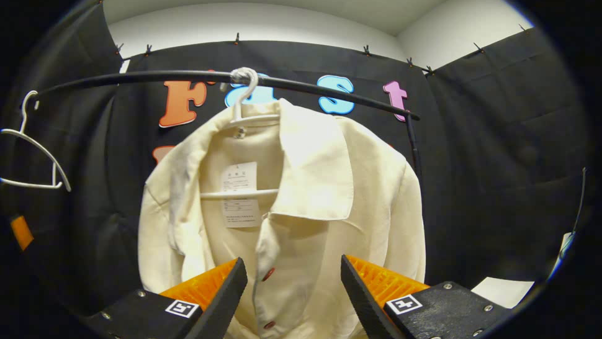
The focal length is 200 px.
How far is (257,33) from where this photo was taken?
50.72 inches

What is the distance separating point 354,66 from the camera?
3.210 feet

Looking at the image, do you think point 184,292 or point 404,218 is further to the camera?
point 404,218

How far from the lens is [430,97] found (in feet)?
3.560

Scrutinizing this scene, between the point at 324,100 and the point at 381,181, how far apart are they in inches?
32.87

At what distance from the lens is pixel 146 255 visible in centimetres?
21.1

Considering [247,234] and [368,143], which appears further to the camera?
[247,234]

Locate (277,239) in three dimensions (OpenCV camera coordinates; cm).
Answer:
(-1.7, 5.8, 13.4)

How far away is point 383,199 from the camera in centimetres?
17.3

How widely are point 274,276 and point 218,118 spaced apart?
222mm

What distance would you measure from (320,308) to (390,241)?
126 millimetres

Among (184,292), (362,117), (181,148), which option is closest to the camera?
(184,292)

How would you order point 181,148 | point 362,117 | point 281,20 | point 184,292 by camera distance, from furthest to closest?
point 281,20 > point 362,117 > point 181,148 > point 184,292

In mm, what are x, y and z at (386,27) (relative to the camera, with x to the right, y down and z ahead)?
(1107, -1975, 1687)

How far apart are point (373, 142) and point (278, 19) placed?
6.529ft

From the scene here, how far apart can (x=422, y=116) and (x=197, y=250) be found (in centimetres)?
130.7

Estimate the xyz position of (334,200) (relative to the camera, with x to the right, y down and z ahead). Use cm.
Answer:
(2.7, 2.8, 15.7)

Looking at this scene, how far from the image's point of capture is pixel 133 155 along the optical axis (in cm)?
74.7

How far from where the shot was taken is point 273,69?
893 mm

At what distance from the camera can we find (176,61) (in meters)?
0.817

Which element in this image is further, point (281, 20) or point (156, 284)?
point (281, 20)

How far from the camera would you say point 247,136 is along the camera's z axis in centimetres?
25.7

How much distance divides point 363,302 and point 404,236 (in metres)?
0.115
